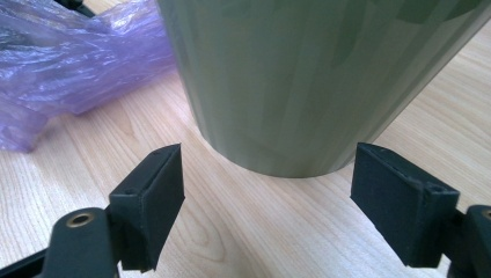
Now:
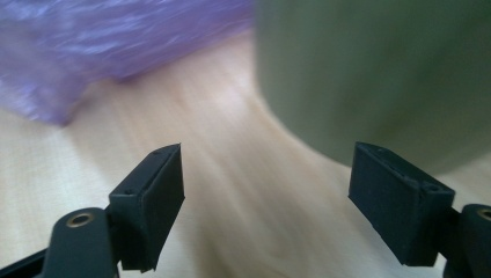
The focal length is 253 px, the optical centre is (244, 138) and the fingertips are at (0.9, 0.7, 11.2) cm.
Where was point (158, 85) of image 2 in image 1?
[109, 119]
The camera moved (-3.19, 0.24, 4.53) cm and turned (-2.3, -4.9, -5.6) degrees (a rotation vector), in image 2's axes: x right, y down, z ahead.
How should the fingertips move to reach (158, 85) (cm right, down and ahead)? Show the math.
In image 1: (109, 119)
Lens distortion: small, but the shift is too small to rely on once the turn is undone
Depth by eye ≈ 16.8 cm
Right of the camera = (x - centre x) × depth / focal length = (158 - 244) × 16.8 / 253 = -5.7 cm
Down from the camera = (y - centre y) × depth / focal length = (85 - 138) × 16.8 / 253 = -3.5 cm
Offset = (right, down, depth) - fingertips = (-5.7, -3.5, 16.8) - (0.9, 0.7, 11.2) = (-6.6, -4.2, 5.6) cm
Between the fingers? no
